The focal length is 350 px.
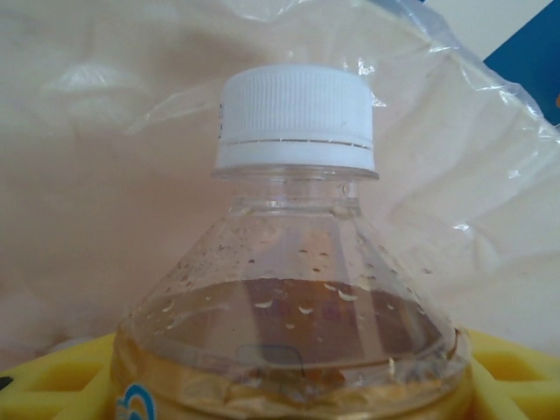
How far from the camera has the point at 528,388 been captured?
0.190 feet

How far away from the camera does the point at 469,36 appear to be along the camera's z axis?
35.4cm

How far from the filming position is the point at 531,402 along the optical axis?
0.183 ft

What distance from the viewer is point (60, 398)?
0.058 metres

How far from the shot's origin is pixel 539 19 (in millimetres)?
346

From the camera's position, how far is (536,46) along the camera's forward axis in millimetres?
379

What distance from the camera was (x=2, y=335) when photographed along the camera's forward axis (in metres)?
0.155

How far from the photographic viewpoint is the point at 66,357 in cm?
7.0

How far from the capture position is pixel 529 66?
0.405 m
